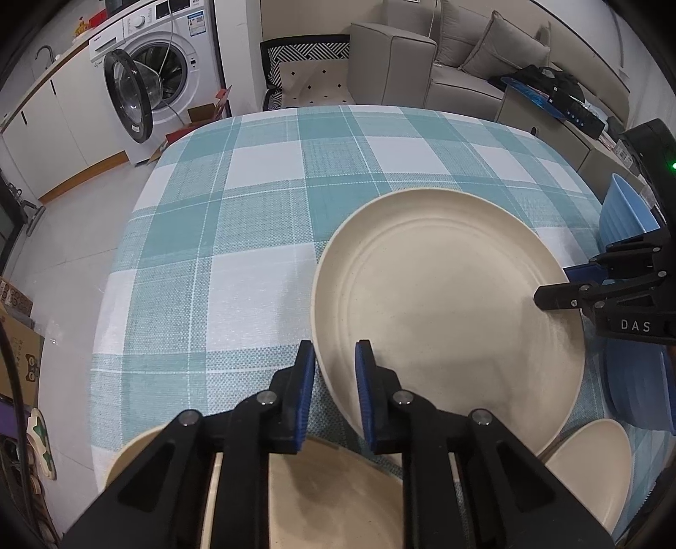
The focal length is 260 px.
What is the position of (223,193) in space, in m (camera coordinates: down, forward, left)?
(-0.077, 0.206, 0.100)

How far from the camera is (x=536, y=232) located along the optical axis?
7.84 inches

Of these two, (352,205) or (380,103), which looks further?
(380,103)

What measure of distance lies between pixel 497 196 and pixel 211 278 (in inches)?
10.77

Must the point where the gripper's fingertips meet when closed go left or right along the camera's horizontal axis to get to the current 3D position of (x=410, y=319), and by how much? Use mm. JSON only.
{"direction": "right", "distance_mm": 46}

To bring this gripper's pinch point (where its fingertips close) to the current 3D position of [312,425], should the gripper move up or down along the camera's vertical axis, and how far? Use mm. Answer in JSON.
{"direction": "down", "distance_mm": 41}

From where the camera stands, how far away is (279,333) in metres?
0.146

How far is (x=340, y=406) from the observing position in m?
0.113

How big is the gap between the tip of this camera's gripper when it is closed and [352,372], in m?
0.017

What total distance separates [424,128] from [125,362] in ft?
1.295

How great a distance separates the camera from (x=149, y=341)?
0.137 metres

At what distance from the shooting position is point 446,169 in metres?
0.235

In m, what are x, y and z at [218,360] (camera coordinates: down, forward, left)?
(0.047, 0.135, 0.069)

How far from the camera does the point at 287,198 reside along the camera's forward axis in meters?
0.202

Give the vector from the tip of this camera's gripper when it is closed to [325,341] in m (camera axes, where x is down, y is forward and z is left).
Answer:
(-0.002, 0.005, 0.005)

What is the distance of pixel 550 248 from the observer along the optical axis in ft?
0.627

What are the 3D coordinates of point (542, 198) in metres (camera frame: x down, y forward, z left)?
(-0.102, 0.232, -0.256)

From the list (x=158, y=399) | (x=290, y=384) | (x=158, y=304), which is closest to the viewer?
(x=290, y=384)

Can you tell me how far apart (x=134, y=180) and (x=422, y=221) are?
135.0 centimetres

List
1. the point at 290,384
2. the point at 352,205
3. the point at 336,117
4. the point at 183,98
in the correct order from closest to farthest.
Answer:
the point at 290,384 → the point at 352,205 → the point at 336,117 → the point at 183,98

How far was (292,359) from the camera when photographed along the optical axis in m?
0.139

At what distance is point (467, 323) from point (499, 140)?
32.7 centimetres

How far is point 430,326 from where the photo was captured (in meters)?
0.151

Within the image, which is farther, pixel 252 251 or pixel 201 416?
pixel 252 251

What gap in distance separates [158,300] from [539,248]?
0.972 feet

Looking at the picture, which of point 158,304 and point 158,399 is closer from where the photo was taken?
point 158,399

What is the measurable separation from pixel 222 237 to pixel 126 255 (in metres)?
0.099
